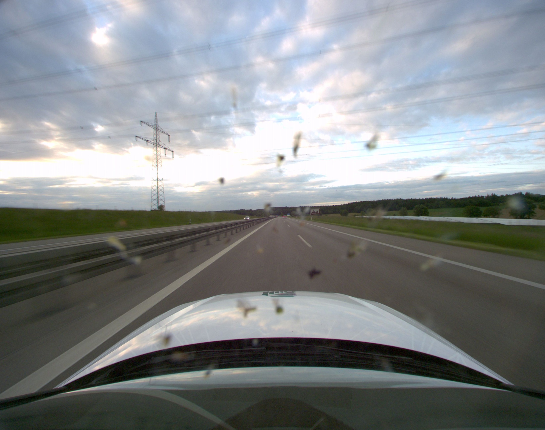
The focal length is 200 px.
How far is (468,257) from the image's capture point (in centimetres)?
720

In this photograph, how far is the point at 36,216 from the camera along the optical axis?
72.7ft

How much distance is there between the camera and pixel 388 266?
5.90 metres

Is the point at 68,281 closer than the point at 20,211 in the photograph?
Yes

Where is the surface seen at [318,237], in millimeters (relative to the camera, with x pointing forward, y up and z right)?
(14154, -1596, 2932)

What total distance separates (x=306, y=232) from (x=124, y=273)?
45.5 feet

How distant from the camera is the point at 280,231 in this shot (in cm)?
1887

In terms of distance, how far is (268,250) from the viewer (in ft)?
29.0

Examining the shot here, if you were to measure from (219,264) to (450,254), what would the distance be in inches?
329

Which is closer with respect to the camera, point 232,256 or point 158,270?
point 158,270

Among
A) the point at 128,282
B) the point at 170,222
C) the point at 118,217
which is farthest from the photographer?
the point at 170,222

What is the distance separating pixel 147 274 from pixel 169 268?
24.1 inches

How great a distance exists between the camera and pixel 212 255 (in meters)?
7.96

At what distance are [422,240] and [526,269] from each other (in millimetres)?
6719

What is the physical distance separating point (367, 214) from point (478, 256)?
119 feet

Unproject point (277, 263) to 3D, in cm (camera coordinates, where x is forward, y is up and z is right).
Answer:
(645, -155, 4)

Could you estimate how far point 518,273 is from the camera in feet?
16.8

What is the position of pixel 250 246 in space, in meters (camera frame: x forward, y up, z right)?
(10.09, -1.59, -1.29)

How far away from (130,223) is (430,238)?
3828 centimetres

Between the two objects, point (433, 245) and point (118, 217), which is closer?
point (433, 245)

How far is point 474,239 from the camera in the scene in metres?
11.0

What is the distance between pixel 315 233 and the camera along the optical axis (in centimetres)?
1699

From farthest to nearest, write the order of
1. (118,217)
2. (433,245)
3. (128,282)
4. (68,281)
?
1. (118,217)
2. (433,245)
3. (128,282)
4. (68,281)
